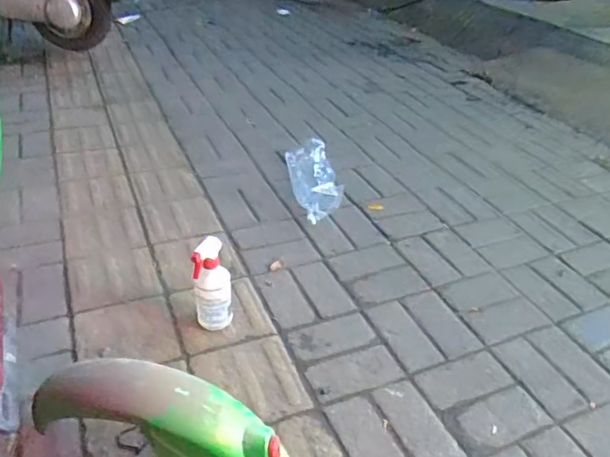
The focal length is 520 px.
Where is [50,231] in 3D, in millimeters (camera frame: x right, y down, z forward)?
(-658, 8, 1339)

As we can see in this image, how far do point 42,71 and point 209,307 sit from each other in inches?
70.50

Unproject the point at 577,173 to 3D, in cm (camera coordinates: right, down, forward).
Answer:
(93.8, -18.8, 178.1)

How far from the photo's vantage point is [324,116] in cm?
214.7

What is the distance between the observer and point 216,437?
733mm

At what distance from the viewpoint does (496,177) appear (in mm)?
1750

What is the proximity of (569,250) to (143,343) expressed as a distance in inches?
44.05

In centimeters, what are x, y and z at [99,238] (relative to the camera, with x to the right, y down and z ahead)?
(-53.3, 2.7, 134.3)

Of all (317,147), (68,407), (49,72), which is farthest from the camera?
(49,72)

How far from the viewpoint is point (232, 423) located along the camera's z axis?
747mm

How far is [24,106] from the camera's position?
6.375ft

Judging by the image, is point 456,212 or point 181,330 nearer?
point 181,330

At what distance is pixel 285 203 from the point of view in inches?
60.58

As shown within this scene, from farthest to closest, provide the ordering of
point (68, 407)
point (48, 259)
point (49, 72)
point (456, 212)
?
1. point (49, 72)
2. point (456, 212)
3. point (48, 259)
4. point (68, 407)

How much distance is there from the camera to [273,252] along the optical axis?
134.9cm

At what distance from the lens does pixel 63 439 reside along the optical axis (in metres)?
0.865

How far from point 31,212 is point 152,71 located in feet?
4.078

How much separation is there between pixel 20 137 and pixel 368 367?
1393mm

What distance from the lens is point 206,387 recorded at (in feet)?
2.602

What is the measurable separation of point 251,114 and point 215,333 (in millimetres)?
1194

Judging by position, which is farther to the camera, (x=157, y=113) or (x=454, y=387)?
(x=157, y=113)

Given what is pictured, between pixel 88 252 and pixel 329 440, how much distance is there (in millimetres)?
764
